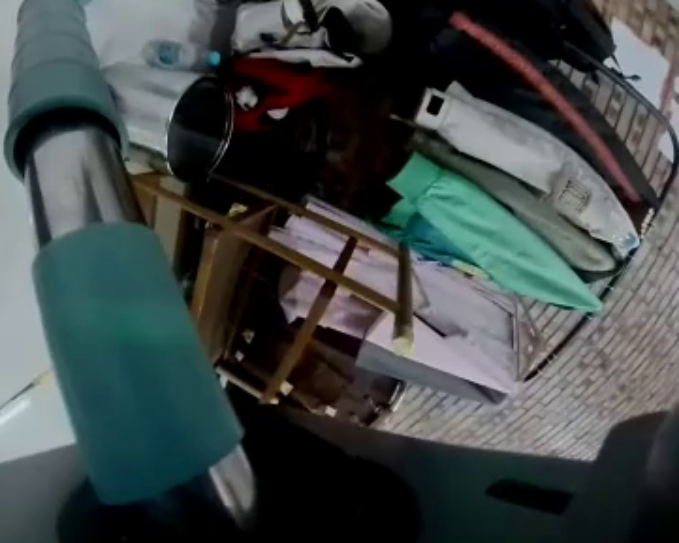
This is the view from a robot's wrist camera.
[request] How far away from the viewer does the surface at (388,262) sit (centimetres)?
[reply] About 85.4 cm
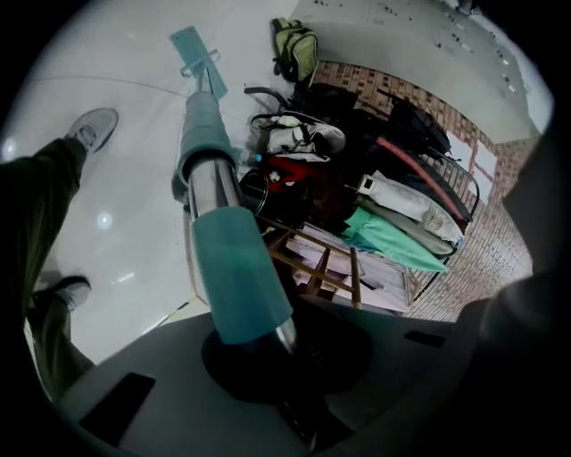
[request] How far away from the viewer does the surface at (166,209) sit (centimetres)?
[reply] About 42.9 cm
